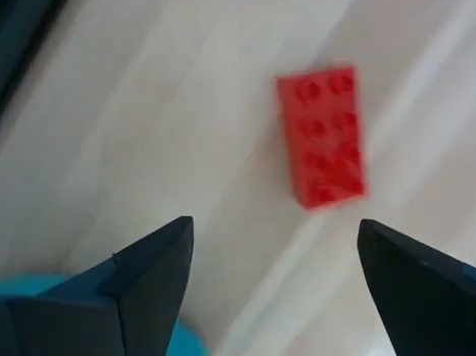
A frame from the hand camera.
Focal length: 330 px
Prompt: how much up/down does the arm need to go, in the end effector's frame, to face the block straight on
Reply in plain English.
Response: According to the wrist camera, the block sits relative to the claw's center line at 0.021 metres up.

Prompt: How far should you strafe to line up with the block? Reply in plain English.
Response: The left/right displacement of the block relative to the tool tip is 0.025 metres right.

